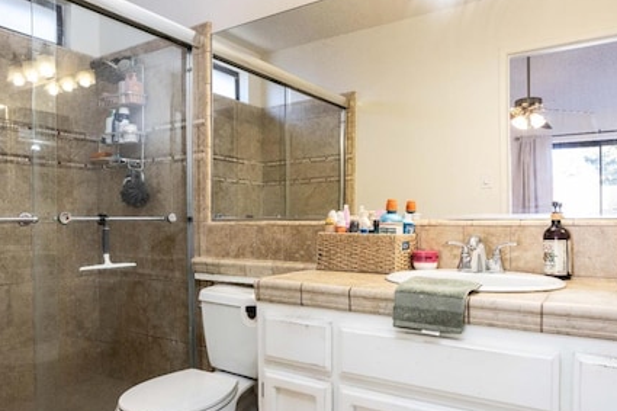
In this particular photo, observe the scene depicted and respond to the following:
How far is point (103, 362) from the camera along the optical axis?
2.36 meters

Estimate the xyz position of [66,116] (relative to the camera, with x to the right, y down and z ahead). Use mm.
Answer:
(-1292, -467, 2389)

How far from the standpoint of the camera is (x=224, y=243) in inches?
87.3

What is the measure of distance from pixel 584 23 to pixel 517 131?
381mm

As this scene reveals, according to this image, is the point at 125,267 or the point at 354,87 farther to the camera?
the point at 125,267

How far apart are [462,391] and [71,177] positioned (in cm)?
217

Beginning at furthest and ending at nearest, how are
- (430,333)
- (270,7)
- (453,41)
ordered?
(270,7)
(453,41)
(430,333)

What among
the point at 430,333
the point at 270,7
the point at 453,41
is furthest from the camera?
the point at 270,7

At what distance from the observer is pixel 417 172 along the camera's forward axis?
5.57 ft

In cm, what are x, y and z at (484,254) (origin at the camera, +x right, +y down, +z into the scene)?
(59, 17, 143)

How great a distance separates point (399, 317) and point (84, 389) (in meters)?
1.87

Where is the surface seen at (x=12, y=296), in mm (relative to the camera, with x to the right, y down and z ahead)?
(-1517, 473, 2249)

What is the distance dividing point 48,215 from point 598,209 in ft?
7.60

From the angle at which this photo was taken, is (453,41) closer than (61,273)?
Yes

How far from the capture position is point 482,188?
155cm

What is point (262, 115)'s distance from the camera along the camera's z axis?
2.23m

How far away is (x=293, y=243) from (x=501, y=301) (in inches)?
44.4

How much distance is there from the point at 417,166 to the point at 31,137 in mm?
2009

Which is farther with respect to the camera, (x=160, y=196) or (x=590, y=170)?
(x=160, y=196)

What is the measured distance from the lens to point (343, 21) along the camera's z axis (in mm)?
1931

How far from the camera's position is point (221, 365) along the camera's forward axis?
179 centimetres

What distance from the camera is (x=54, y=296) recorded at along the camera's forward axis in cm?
221

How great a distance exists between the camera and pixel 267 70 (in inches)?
86.1
